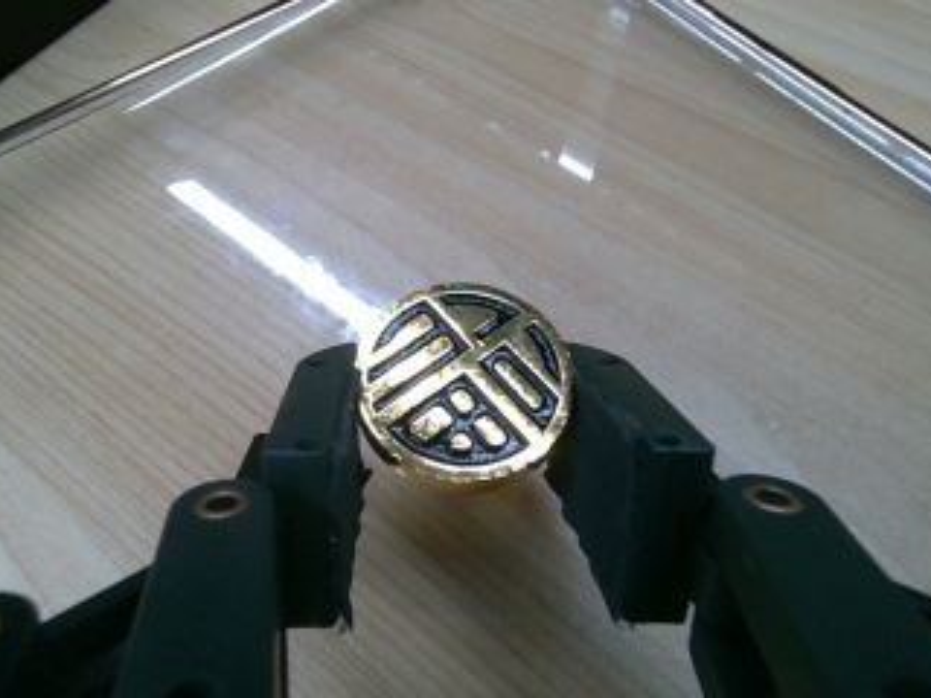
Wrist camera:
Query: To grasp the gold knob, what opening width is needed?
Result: roughly 28 mm
